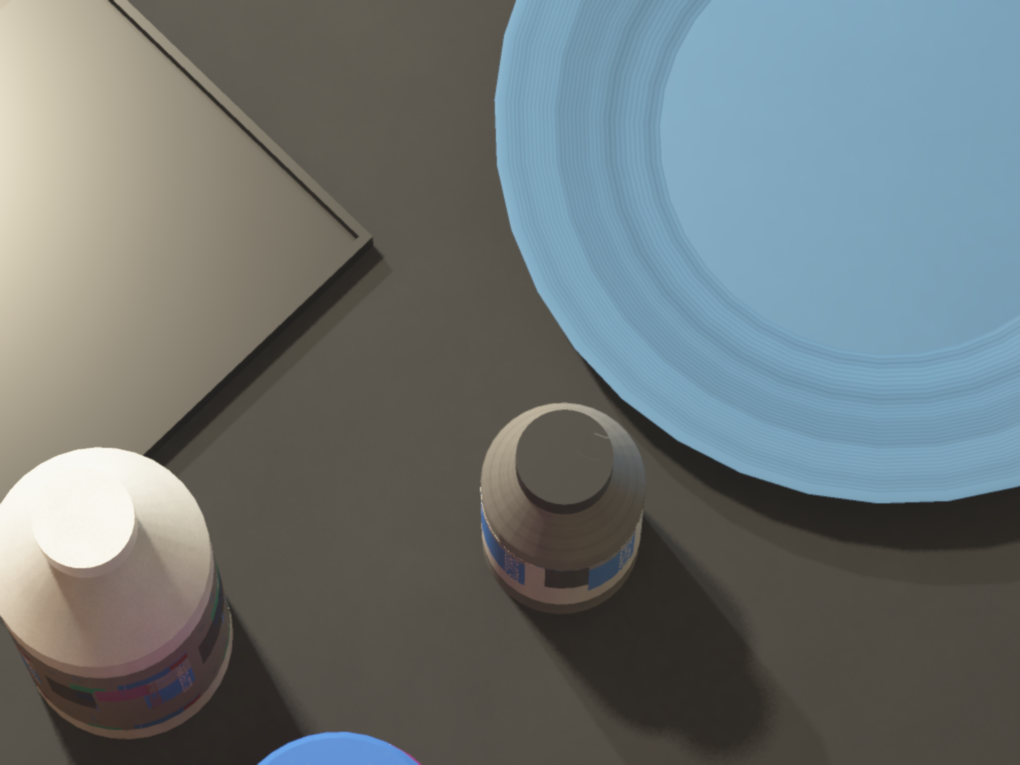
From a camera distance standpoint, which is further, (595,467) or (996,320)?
(996,320)

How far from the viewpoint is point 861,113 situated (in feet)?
4.978

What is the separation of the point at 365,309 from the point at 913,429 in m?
0.186

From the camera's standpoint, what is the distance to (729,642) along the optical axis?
1.473m

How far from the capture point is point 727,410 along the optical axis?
4.845 feet

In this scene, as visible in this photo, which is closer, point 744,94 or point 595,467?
point 595,467

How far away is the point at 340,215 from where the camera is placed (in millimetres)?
1501

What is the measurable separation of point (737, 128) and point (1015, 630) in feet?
0.631

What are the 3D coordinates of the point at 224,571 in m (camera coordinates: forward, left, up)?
(1.480, 0.093, -0.062)

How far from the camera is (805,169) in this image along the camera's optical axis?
4.961 feet

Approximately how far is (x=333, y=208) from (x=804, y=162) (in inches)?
6.24

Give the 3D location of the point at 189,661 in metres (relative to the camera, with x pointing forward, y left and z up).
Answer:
(1.401, 0.099, -0.087)

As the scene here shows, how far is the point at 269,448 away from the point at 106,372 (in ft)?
0.197

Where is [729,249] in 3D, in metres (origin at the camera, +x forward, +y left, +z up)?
(1.505, -0.073, 0.044)

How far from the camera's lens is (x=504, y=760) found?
4.800 ft

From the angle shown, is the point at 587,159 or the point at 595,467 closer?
the point at 595,467

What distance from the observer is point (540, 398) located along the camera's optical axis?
149.5 cm

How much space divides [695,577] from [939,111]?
0.180 metres

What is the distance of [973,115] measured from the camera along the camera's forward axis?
1517mm

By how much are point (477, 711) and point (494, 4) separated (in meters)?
0.244

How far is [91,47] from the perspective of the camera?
60.02 inches
